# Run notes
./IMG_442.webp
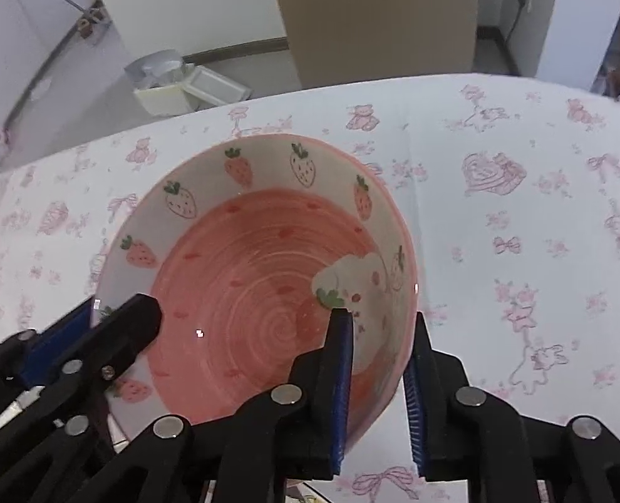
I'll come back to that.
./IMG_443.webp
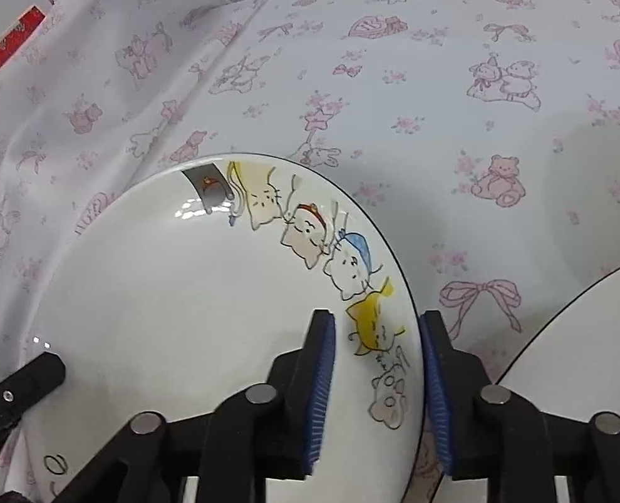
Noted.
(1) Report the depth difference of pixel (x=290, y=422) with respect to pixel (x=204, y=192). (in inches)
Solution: -4.1 inches
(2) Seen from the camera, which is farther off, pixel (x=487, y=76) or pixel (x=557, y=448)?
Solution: pixel (x=487, y=76)
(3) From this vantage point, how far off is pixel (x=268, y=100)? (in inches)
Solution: 9.4 inches
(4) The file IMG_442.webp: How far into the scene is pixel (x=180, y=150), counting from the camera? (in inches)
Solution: 12.2 inches
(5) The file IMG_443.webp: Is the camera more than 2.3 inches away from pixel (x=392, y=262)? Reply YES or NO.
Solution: YES
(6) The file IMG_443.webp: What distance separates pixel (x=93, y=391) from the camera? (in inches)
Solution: 6.7 inches
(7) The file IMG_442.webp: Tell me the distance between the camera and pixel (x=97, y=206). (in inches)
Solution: 12.0 inches
